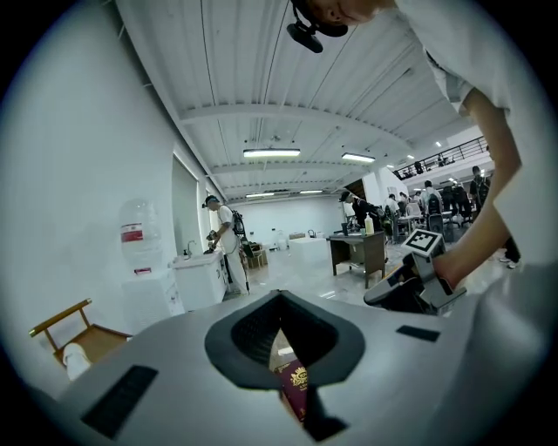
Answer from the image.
estimated 3D distance, the spot at (x=381, y=150) to the spot at (x=329, y=151)	183 centimetres.
3D dist the spot at (x=254, y=206) to the spot at (x=311, y=253)	258 centimetres.
true distance the spot at (x=387, y=261) to the spot at (x=230, y=139)	420 centimetres.
camera depth of the spot at (x=381, y=150)	319 centimetres.
